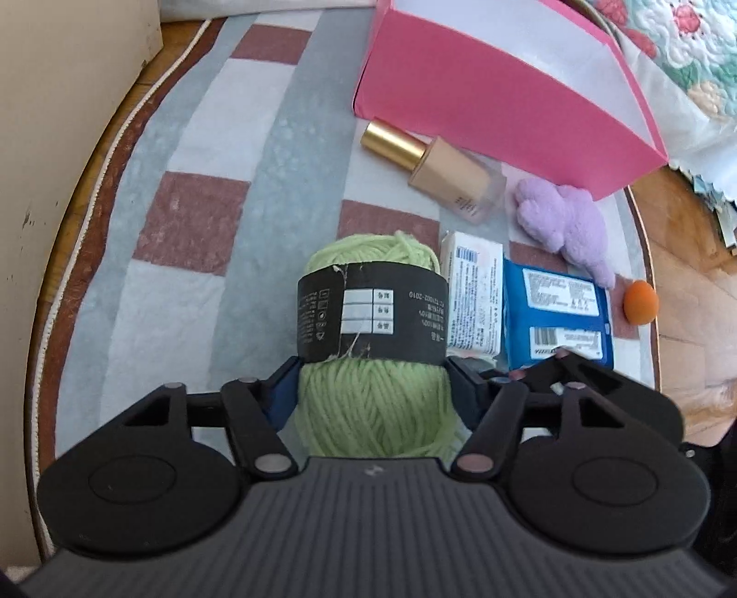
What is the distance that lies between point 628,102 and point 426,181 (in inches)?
10.83

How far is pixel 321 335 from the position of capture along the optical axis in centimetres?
13.1

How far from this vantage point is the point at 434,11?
0.997ft

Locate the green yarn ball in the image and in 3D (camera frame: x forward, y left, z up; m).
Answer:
(373, 368), at (0.122, -0.001, -0.032)

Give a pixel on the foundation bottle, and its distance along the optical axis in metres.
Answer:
(438, 170), 0.223 metres

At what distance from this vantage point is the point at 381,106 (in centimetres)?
23.8

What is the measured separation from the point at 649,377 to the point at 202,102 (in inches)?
19.77

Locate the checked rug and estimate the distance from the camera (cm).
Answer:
(194,221), 19.7 cm

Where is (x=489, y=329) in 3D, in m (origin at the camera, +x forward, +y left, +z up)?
(0.203, -0.074, -0.030)

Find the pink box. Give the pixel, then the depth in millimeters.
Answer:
[484, 92], 207 millimeters

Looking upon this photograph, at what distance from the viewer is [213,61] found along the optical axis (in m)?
0.241

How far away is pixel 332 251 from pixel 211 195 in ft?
0.379

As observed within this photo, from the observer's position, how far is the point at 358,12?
0.311 m

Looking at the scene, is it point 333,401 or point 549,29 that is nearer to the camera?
point 333,401

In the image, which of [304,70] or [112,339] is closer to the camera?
[112,339]

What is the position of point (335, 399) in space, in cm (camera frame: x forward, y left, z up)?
(12.0, 1.2, -4.3)

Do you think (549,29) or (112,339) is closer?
(112,339)

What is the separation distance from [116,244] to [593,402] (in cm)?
25.3

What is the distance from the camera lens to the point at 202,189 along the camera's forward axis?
0.204 metres

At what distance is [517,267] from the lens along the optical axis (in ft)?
0.754

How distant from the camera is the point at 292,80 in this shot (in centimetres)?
25.3
